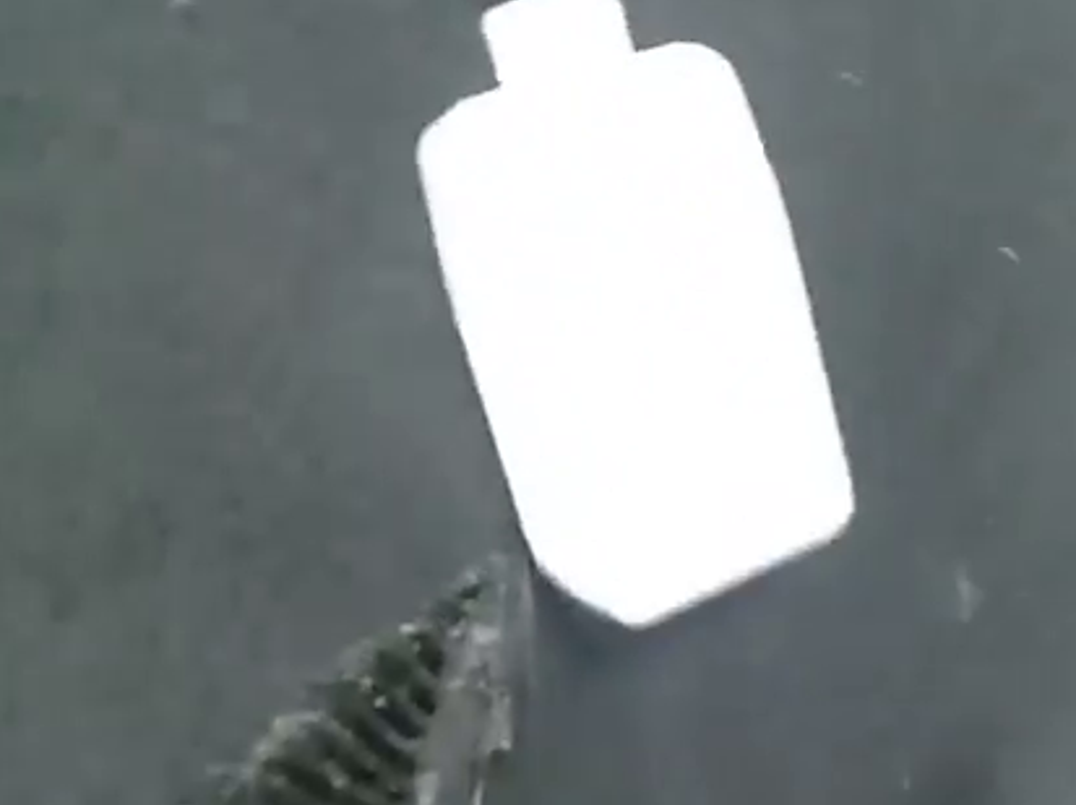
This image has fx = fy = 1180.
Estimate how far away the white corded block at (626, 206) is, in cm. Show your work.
Physical size ≈ 3.8 cm
Edges: (439, 261), (769, 164)
Apparent size = √((769 − 439)² + (261 − 164)²) = 344 px
Distance = focal length × physical size ÷ apparent size = 1180 × 3.8 ÷ 344 = 13.0 cm
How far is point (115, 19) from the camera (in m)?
0.102
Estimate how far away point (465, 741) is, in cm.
10.8
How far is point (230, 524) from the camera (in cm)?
11.2
